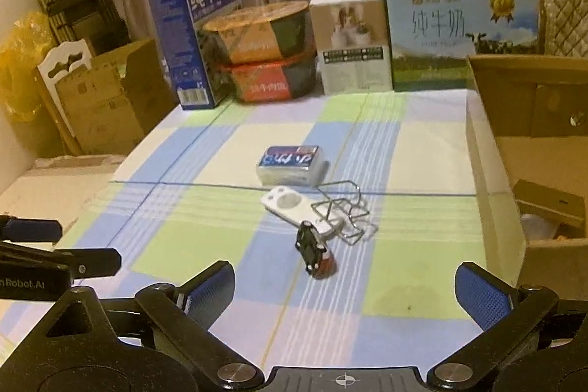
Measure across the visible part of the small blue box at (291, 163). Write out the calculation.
Real size ≈ 5.7 cm
Edges: (291, 145), (291, 186)
Size in pixels = 186 - 145 = 41 px
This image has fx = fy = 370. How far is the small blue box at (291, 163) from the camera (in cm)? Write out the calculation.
Distance = focal length · real size / size in pixels = 370 · 5.7 / 41 = 51.4 cm
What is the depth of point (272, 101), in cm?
70.3
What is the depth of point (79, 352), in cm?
5.1
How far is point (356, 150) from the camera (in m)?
0.54
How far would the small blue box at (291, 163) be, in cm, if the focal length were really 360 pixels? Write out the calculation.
Distance = focal length · real size / size in pixels = 360 · 5.7 / 41 = 50.0 cm
